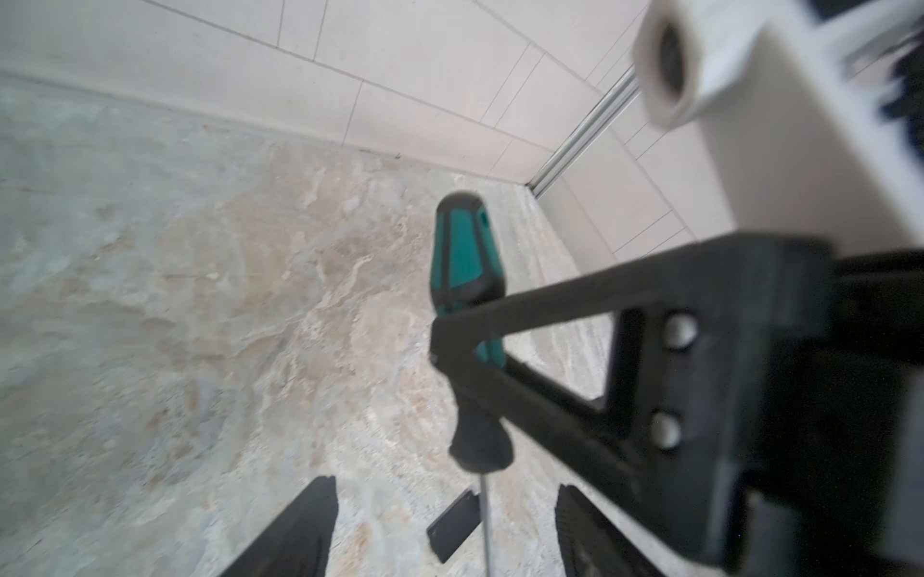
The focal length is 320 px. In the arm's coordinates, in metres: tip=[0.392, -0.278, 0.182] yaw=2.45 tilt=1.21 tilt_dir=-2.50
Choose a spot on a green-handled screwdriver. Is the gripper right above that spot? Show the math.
Green-handled screwdriver: at (467, 273)
Where the gripper would land: (302, 547)
Error right in the image ≈ -0.010 m (as if seen from straight overhead; perspective puts the point's pixel right of the landing spot)
Error up in the image ≈ 0.054 m
Image right, in the arm's axes = (cos(yaw), sin(yaw)) = (cos(2.45), sin(2.45)) = (-0.770, 0.638)
Image up, in the arm's axes = (-sin(yaw), cos(yaw)) = (-0.638, -0.770)
Move = error right · image right + error up · image up = -0.010 · (-0.770, 0.638) + 0.054 · (-0.638, -0.770) = (-0.027, -0.048) m
New position = tip + move = (0.392, -0.278) + (-0.027, -0.048) = (0.365, -0.326) m
Length of the move = √((-0.027)² + (-0.048)²) = 0.055 m
Lined up (within 0.02 m)? 0.055 ≥ 0.02, so no
